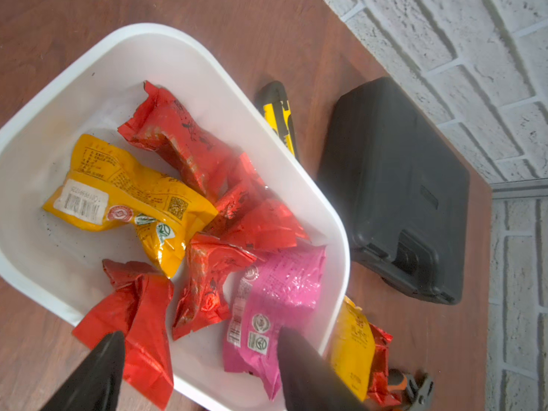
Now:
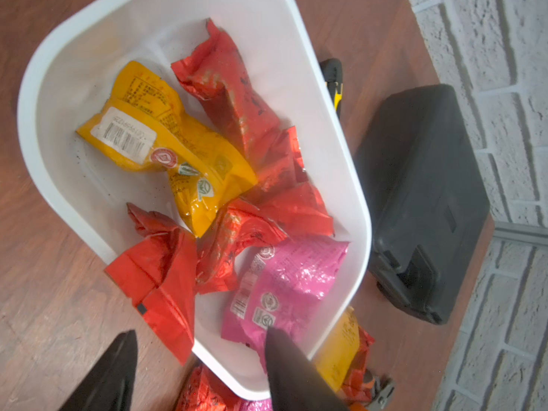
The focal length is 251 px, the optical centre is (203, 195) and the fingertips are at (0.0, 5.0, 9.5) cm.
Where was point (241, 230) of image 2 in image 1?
[210, 261]
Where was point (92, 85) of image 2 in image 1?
[50, 163]
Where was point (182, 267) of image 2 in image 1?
[149, 312]
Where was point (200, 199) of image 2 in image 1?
[163, 242]
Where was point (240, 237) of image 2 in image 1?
[215, 267]
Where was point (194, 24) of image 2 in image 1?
[134, 88]
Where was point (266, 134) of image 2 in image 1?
[220, 165]
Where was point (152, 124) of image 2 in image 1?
[103, 186]
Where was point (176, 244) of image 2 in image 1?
[141, 291]
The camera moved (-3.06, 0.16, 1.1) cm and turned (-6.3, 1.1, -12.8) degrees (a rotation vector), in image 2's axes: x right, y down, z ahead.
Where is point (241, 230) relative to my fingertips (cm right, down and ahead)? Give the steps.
Match in image 1: (210, 261)
Lens distortion: small
Without the rotation = (210, 261) rotated by (6.3, -1.1, 12.8) degrees = (194, 232)
Parallax in x = 194 − 241 = -47 px
Pixels from centre = 194 − 203 = -9 px
Depth = (focal length × move right − pixels from centre × move ahead) ÷ parallax = (251 × (-3.06) − (-9) × 1.1) ÷ (-47) = (-768.06 − (-9.9)) ÷ (-47) = -758.16 ÷ (-47) = 16.1 cm
Right of the camera = (x − centre x) × depth ÷ focal length = (241 − 203) × 16.1 ÷ 251 = 2.4 cm
Down from the camera = (y − centre y) × depth ÷ focal length = (230 − 195) × 16.1 ÷ 251 = 2.2 cm
Offset = (right, down, depth) − fingertips = (2.4, 2.2, 16.1) − (0.0, 5.0, 9.5) = (2.4, -2.8, 6.6) cm
Between the fingers? no
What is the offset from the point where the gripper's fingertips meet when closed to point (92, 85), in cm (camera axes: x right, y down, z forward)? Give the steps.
Match in image 1: (50, 163)
Lens distortion: small
Without the rotation = (50, 163) rotated by (6.3, -1.1, 12.8) degrees = (53, 99)
Parallax in x = 53 − 92 = -39 px
Pixels from centre = 53 − 203 = -150 px
Depth = (focal length × move right − pixels from centre × move ahead) ÷ parallax = (251 × (-3.06) − (-150) × 1.1) ÷ (-39) = (-768.06 − (-165)) ÷ (-39) = -603.06 ÷ (-39) = 15.5 cm
Right of the camera ≈ -6.9 cm
Down from the camera ≈ -6.4 cm
Offset = (right, down, depth) − fingertips = (-6.9, -6.4, 15.5) − (0.0, 5.0, 9.5) = (-6.9, -11.4, 6.0) cm
Between the fingers? no
